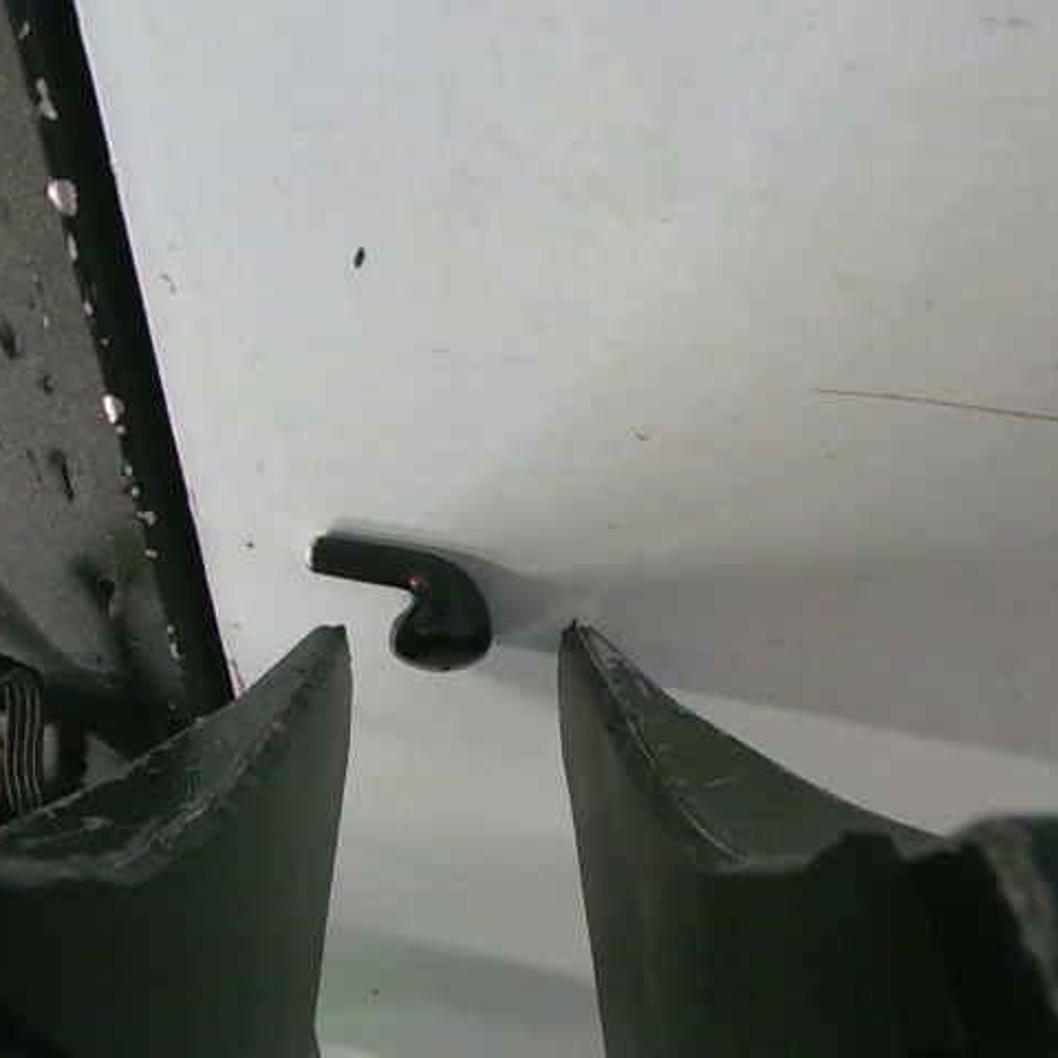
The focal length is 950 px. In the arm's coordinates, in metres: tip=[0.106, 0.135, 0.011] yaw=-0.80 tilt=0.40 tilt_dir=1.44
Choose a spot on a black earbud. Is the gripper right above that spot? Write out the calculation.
Black earbud: at (439, 629)
Spot straight below the gripper: (454, 642)
Error right in the picture ≈ -0.002 m
Error up in the picture ≈ 0.004 m
Picture right, in the arm's axes = (cos(yaw), sin(yaw)) = (cos(-0.80), sin(-0.80)) = (0.697, -0.717)
Picture up, in the arm's axes = (-sin(yaw), cos(yaw)) = (0.717, 0.697)
Move = error right × picture right + error up × picture up = -0.002 × (0.697, -0.717) + 0.004 × (0.717, 0.697) = (0.001, 0.004) m
Target = tip + move = (0.106, 0.135) + (0.001, 0.004) = (0.107, 0.139) m
Length of the move = √(0.001² + 0.004²) = 0.004 m
Lined up (within 0.02 m)? 0.004 < 0.02, so yes
